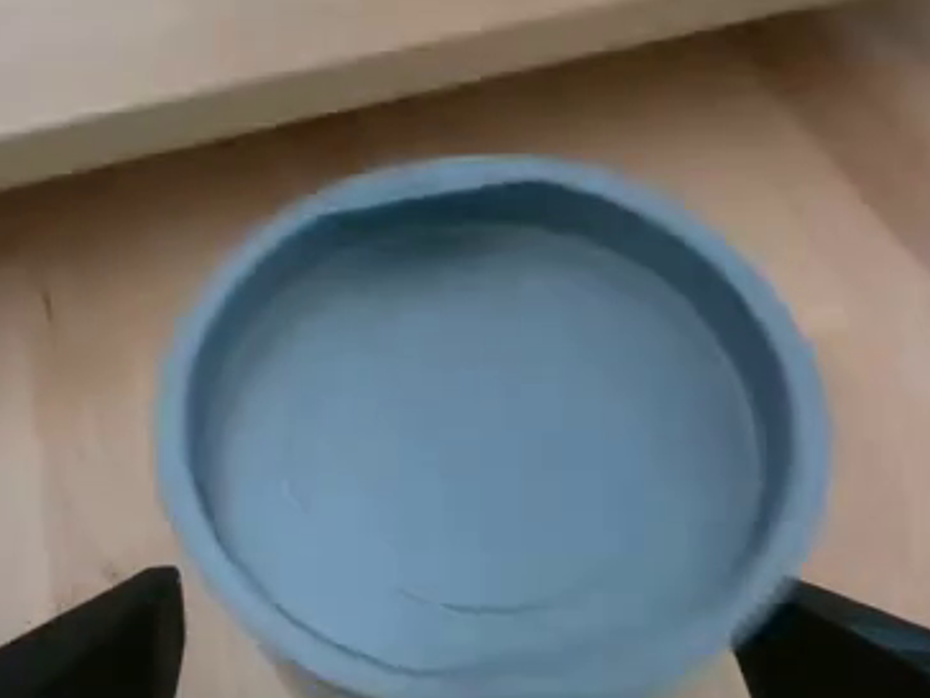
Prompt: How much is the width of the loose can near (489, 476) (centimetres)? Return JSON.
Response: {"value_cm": 6.4}

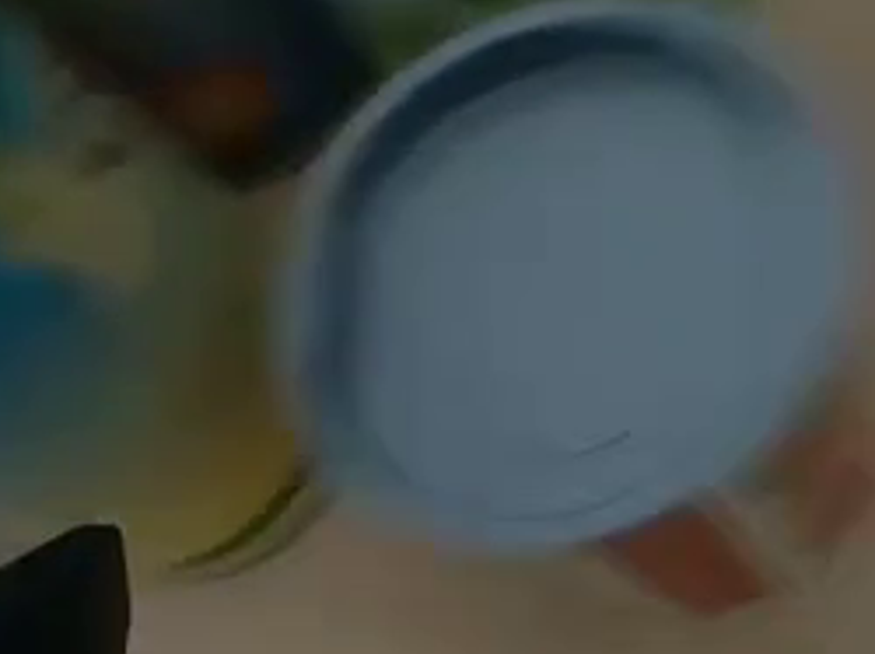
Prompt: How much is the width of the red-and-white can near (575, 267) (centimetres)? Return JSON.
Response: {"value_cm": 6.4}

